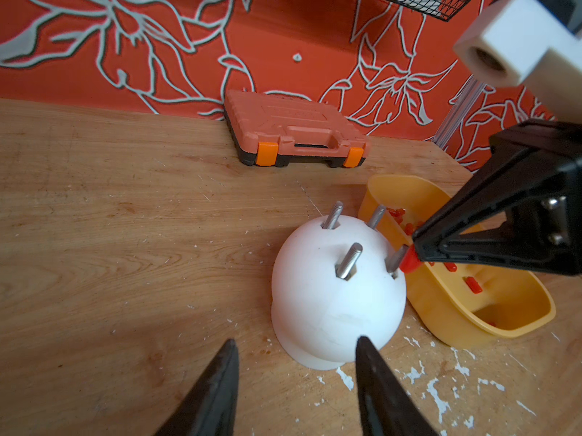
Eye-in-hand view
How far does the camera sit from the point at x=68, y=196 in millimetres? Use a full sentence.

The distance from the camera to the point at x=68, y=196 is 288 millimeters.

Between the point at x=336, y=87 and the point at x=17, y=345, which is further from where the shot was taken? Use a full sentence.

When the point at x=17, y=345 and the point at x=336, y=87 are compared by camera distance, the farther is the point at x=336, y=87.

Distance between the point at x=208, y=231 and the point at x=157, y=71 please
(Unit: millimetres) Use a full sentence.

Taking depth into account, the point at x=208, y=231 and the point at x=157, y=71 are 333 millimeters apart.

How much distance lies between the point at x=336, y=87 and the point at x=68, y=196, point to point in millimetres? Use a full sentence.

Measured in 3D, the distance from the point at x=336, y=87 to the point at x=68, y=196 is 552 millimeters.

